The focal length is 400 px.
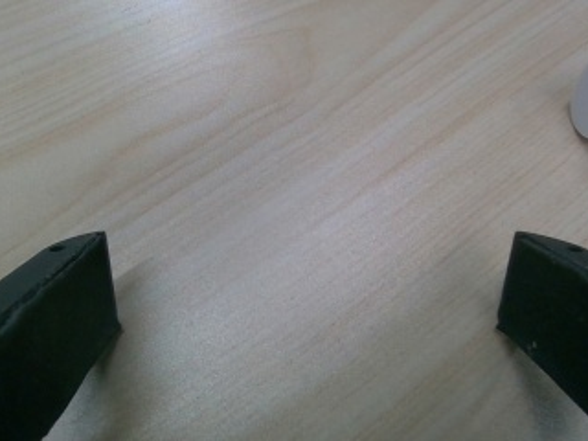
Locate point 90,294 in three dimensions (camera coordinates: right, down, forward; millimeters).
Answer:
(-39, 14, 74)

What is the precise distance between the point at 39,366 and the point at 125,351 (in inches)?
1.33

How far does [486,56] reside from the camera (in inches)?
5.68

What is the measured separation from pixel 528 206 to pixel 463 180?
19 mm

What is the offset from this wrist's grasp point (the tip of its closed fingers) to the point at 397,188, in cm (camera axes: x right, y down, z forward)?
(2.8, -1.7, 0.4)

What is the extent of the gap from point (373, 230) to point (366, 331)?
28mm

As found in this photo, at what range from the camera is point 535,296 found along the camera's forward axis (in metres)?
0.080

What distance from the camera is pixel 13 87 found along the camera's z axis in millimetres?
127

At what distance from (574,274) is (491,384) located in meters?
0.038

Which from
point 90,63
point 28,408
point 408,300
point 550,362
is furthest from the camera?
point 90,63

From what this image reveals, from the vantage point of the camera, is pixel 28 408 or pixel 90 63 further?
pixel 90 63

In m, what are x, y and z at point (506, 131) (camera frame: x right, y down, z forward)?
(0.066, -0.028, 0.129)

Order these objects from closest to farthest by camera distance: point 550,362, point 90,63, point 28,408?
1. point 28,408
2. point 550,362
3. point 90,63

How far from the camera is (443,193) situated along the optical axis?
0.118 meters

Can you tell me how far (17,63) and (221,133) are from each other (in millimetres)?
80

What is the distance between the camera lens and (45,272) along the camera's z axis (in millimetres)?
64

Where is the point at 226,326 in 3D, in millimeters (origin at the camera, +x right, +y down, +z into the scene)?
(-17, 26, 97)

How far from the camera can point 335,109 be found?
0.130 m

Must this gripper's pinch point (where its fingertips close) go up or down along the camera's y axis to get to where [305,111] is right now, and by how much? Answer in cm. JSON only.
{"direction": "up", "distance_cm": 4.3}

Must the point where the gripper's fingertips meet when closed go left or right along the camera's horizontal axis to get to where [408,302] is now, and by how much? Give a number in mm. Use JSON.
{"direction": "right", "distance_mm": 27}

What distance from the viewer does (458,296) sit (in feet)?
0.341

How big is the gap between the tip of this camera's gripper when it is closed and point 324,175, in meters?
0.022

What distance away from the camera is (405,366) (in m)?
0.095

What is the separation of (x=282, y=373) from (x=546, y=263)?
0.193 ft

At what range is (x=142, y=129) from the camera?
0.122 meters

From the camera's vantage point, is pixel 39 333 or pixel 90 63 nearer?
pixel 39 333

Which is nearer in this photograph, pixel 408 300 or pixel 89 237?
pixel 89 237
